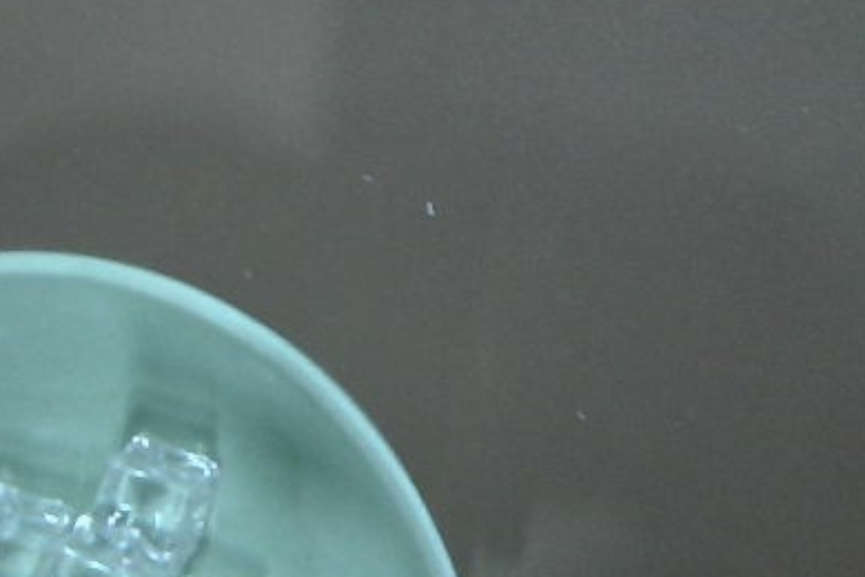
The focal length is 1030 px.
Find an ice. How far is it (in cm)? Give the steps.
Location: (160, 487)
Opposite edges: (104, 475), (205, 525)
Size in pixels = sqrt((205 - 104)**2 + (525 - 475)**2) = 113 px
Actual size ~ 2.1 cm
Depth = focal length * actual size / size in pixels = 1030 * 2.1 / 113 = 19.1 cm
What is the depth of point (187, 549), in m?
0.193
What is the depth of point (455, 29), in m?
0.200
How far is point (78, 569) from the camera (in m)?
0.191
